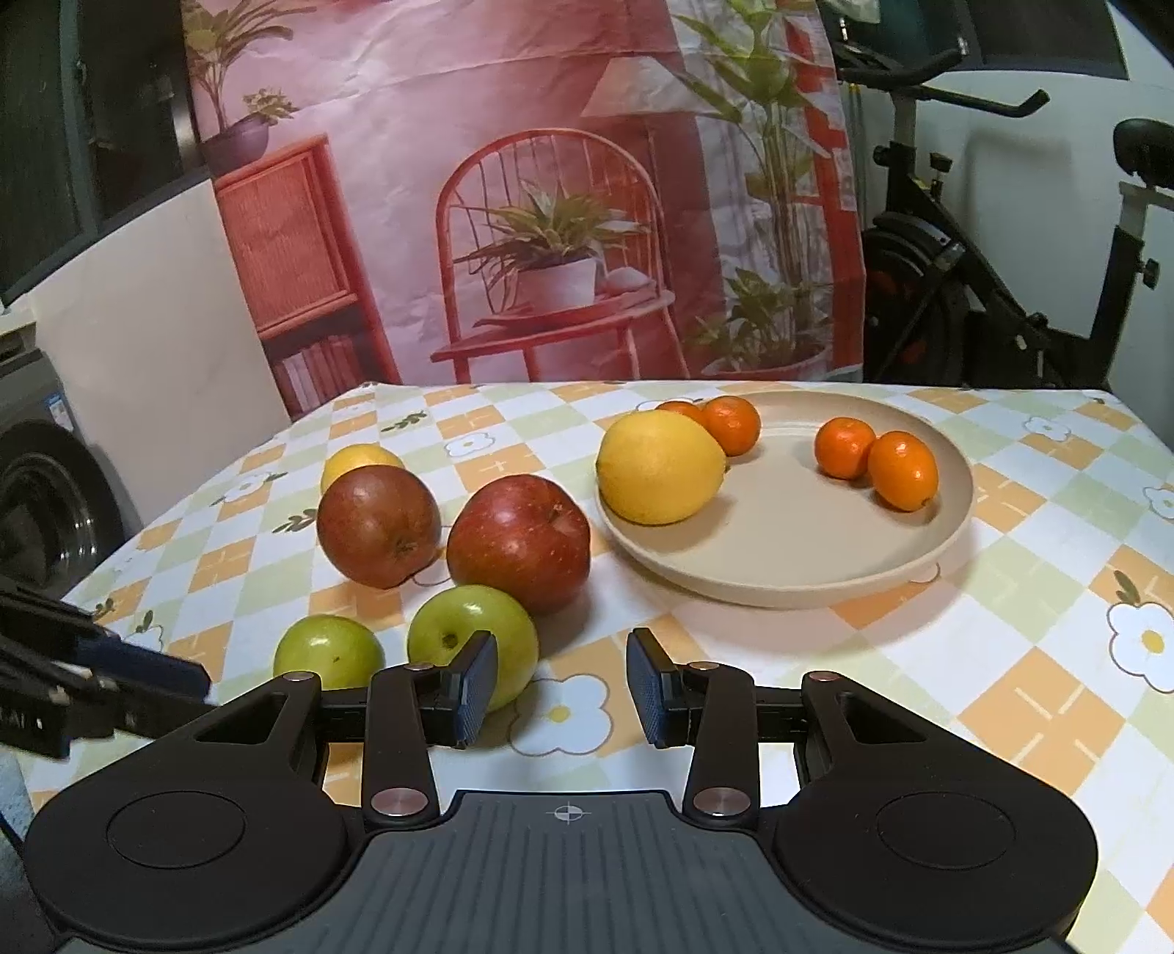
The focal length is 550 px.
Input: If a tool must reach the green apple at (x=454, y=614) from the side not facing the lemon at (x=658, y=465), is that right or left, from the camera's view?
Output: left
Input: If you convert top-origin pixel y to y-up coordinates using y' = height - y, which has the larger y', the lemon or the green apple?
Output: the lemon
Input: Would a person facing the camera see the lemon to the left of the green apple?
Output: yes
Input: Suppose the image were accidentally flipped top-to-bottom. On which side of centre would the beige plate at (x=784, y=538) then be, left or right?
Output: right
